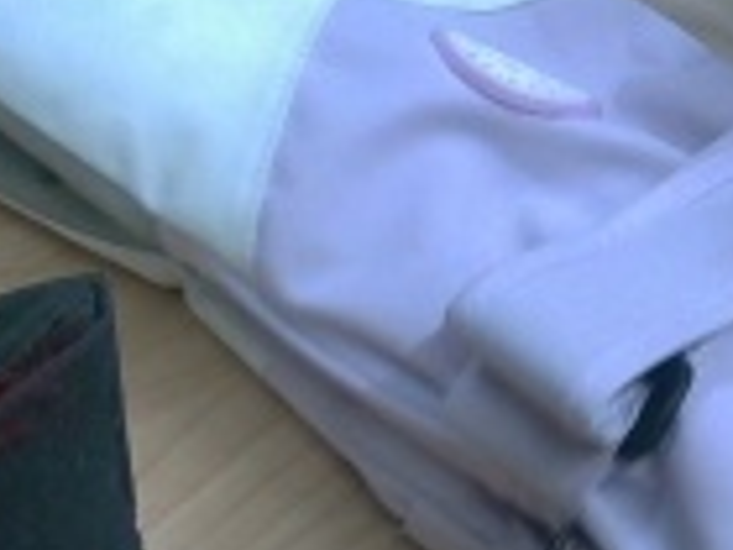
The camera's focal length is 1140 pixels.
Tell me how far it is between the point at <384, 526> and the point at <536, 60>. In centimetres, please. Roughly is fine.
9
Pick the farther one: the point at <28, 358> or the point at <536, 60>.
point at <536, 60>
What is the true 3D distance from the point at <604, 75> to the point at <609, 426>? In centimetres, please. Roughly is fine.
8
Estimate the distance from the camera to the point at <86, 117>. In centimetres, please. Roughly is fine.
20
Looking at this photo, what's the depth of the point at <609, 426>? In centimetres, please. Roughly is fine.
14
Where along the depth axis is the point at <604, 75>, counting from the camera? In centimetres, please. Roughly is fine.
20
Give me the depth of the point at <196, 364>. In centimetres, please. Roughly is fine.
23
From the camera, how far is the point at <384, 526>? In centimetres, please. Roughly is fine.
20
